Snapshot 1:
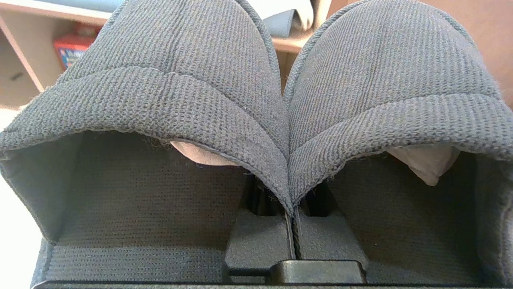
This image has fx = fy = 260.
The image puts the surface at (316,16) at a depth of 62.9 cm.
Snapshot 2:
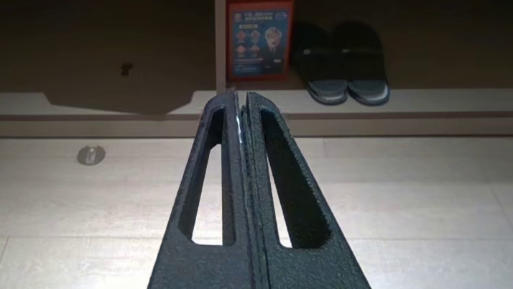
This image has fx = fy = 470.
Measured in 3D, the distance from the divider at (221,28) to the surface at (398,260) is 50.5 cm.
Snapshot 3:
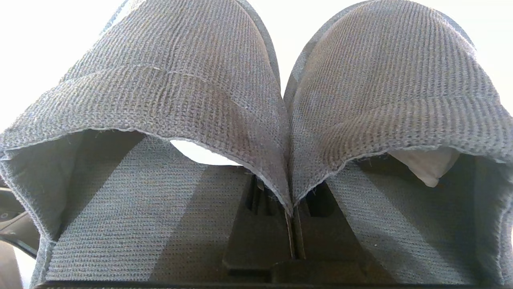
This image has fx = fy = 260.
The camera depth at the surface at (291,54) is 39.2 cm.
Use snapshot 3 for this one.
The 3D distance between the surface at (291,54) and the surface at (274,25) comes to 4.9 cm.
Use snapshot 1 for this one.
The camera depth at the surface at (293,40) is 60.9 cm.
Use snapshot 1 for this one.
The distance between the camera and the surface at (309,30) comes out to 62.9 cm.
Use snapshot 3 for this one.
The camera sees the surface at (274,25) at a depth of 37.9 cm.
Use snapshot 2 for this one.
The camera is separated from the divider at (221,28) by 82.0 cm.
